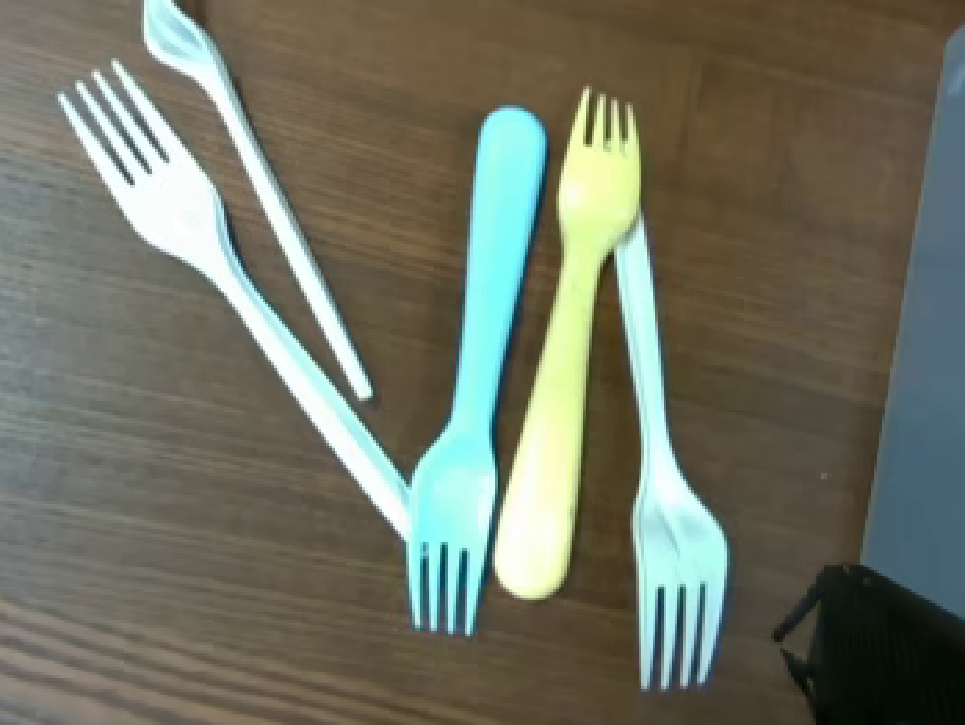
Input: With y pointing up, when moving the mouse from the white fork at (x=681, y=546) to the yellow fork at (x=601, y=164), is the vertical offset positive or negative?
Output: positive
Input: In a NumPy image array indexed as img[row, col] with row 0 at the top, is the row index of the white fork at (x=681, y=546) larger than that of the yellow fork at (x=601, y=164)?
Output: yes
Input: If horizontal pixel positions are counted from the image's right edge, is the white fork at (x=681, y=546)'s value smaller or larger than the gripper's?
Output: smaller
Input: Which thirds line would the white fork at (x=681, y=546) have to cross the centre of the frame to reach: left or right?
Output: left
